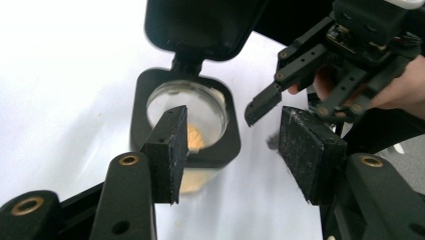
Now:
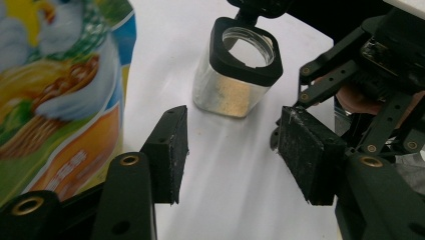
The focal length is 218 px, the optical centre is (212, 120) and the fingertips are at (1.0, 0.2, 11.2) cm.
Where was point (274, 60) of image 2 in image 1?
[227, 128]
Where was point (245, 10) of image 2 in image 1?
[183, 55]
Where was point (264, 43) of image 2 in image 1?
[213, 99]
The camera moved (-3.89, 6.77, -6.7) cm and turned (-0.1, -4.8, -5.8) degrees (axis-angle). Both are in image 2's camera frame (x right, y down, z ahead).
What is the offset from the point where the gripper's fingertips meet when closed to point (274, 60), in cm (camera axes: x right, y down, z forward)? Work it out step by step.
Same point in image 1: (227, 128)
Lens distortion: small
Corrected for the turn = (227, 128) rotated by (0.1, 4.8, 5.8) degrees = (245, 130)
Disparity in y = 130 − 60 = 70 px
Pixels from centre = 130 − 120 = 10 px
Depth = (focal length × move down − pixels from centre × move ahead) ÷ disparity = (218 × 6.77 − 10 × (-6.7)) ÷ 70 = (1475.86 − (-67)) ÷ 70 = 1542.86 ÷ 70 = 22.0 cm
Right of the camera = (x − centre x) × depth ÷ focal length = (274 − 212) × 22.0 ÷ 218 = 6.3 cm
Down from the camera = (y − centre y) × depth ÷ focal length = (60 − 120) × 22.0 ÷ 218 = -6.1 cm
Offset = (right, down, depth) − fingertips = (6.3, -6.1, 22.0) − (1.0, 0.2, 11.2) = (5.3, -6.3, 10.8) cm
Between the fingers? no
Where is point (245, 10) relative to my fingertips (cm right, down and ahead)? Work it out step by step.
Same point in image 1: (183, 55)
Lens distortion: small
Corrected for the turn = (183, 55) rotated by (0.1, 4.8, 5.8) degrees = (208, 53)
Disparity in y = 53 − 10 = 43 px
Pixels from centre = 53 − 120 = -67 px
Depth = (focal length × move down − pixels from centre × move ahead) ÷ disparity = (218 × 6.77 − (-67) × (-6.7)) ÷ 43 = (1475.86 − 448.9) ÷ 43 = 1026.96 ÷ 43 = 23.9 cm
Right of the camera = (x − centre x) × depth ÷ focal length = (245 − 212) × 23.9 ÷ 218 = 3.6 cm
Down from the camera = (y − centre y) × depth ÷ focal length = (10 − 120) × 23.9 ÷ 218 = -12.1 cm
Offset = (right, down, depth) − fingertips = (3.6, -12.1, 23.9) − (1.0, 0.2, 11.2) = (2.6, -12.3, 12.7) cm
Between the fingers? no
